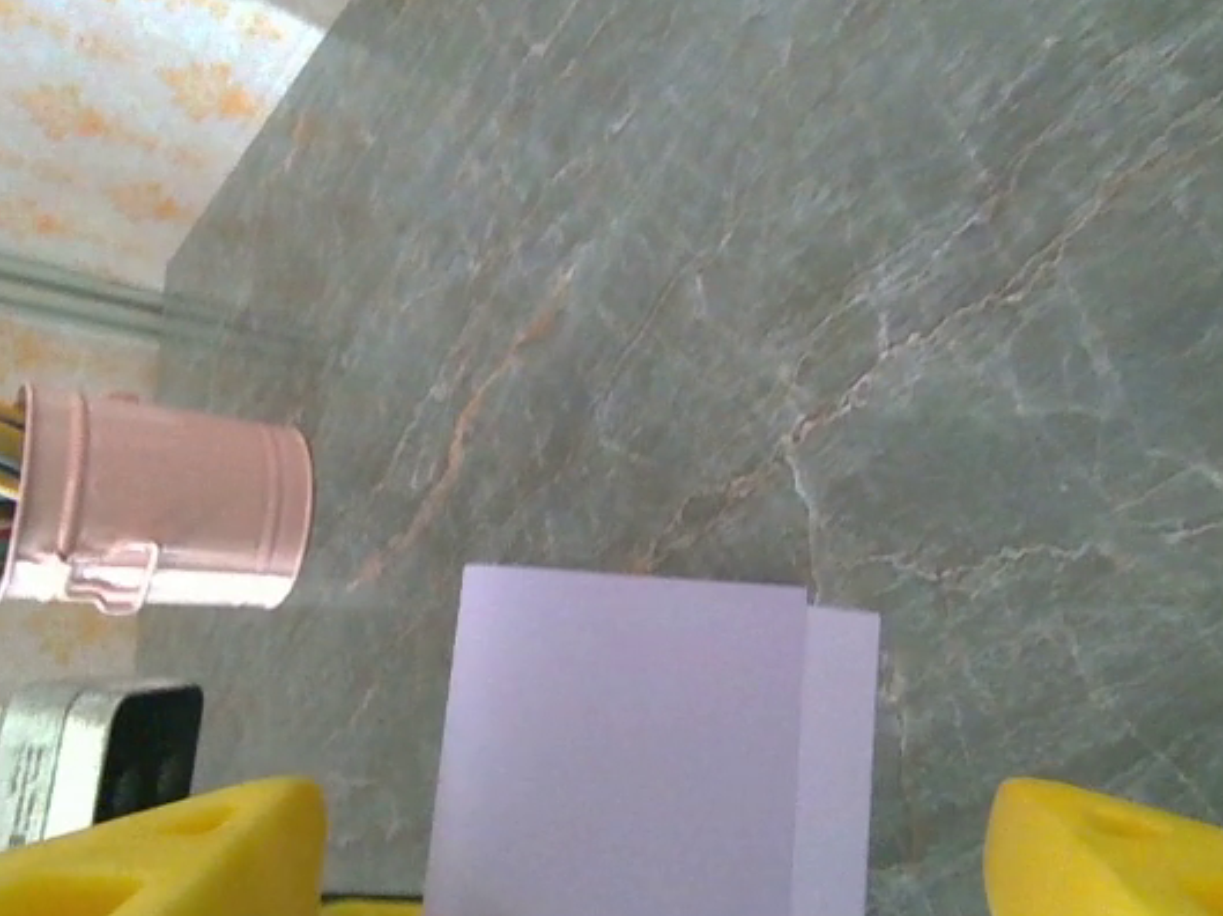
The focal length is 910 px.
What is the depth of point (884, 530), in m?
0.189
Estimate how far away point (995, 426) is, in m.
0.174
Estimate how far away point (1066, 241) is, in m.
0.168
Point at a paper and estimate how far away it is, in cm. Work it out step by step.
Location: (650, 824)
Edges: (438, 799), (865, 824)
Apparent span = sqrt((865 - 438)^2 + (824 - 799)^2) = 428 px
Actual span: about 9.4 cm
Distance = focal length * actual span / apparent span = 910 * 9.4 / 428 = 20.0 cm
